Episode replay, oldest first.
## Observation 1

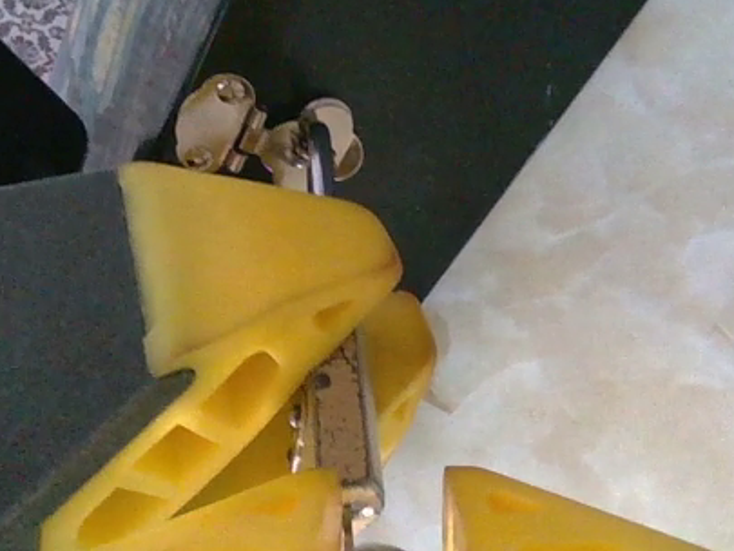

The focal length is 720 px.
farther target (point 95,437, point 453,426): point 453,426
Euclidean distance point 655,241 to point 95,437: 11 cm
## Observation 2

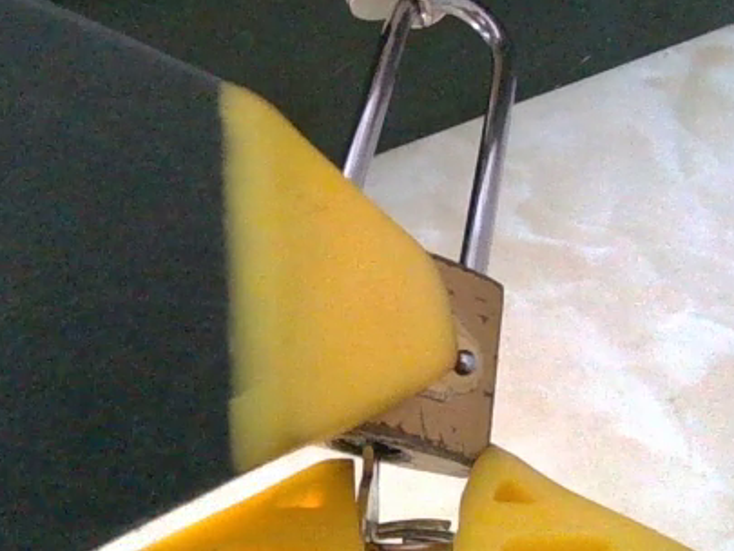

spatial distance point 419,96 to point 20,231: 12 cm
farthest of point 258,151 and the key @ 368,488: the key @ 368,488
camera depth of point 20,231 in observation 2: 5 cm
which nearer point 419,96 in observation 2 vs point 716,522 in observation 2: point 716,522 in observation 2
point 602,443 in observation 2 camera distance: 14 cm
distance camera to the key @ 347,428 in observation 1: 10 cm
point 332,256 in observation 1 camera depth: 10 cm
